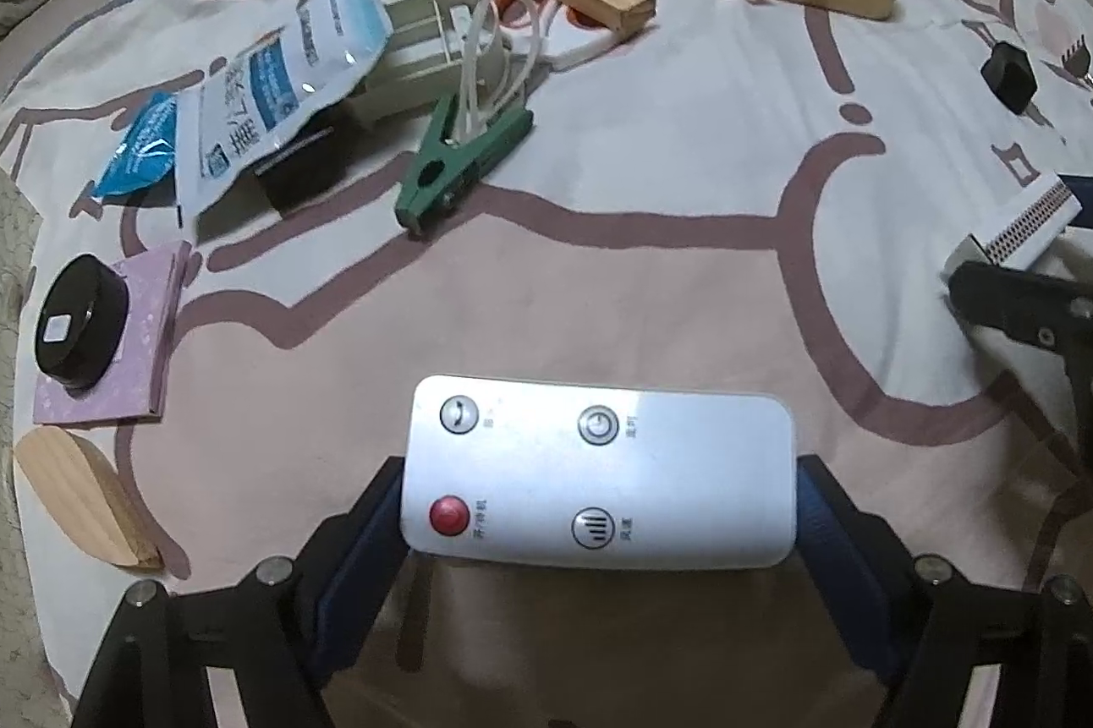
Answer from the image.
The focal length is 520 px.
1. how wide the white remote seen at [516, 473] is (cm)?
3.8
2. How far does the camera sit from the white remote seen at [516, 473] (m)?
0.103
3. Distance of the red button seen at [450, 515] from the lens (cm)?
9.8
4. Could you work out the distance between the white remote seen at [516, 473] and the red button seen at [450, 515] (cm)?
1.7
